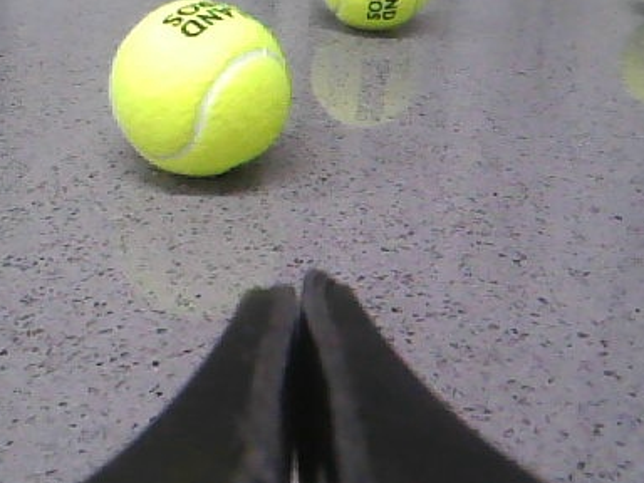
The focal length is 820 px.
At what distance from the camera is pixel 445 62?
465 mm

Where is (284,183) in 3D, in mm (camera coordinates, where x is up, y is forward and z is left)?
(23, 324, 15)

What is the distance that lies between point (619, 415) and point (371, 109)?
20.8cm

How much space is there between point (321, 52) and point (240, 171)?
0.161 meters

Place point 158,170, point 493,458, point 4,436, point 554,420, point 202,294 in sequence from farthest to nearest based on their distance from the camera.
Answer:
point 158,170, point 202,294, point 554,420, point 4,436, point 493,458

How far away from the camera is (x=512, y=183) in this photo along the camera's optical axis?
0.339 meters

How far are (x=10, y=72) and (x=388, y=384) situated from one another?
36.6cm

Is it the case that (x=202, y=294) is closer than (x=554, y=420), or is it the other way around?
(x=554, y=420)

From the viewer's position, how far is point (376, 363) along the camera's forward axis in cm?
9.5

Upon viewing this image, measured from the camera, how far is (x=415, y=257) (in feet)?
0.942

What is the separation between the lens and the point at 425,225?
30.5 centimetres

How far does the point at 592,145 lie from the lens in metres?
0.380

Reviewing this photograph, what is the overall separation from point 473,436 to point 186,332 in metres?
0.171

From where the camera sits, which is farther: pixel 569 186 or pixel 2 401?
pixel 569 186

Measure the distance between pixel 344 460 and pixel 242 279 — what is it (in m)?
0.191

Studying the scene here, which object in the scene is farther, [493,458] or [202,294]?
[202,294]

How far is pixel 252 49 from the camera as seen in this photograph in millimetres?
290

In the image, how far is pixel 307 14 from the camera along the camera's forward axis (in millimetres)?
528

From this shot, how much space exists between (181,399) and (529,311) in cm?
19.5

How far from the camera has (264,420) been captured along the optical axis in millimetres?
84

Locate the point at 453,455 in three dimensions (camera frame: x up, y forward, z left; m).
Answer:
(-0.019, 0.077, -0.012)

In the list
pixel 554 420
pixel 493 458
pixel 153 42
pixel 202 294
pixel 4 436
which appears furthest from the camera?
pixel 153 42

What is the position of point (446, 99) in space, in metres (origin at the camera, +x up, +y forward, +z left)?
(0.072, 0.415, -0.064)
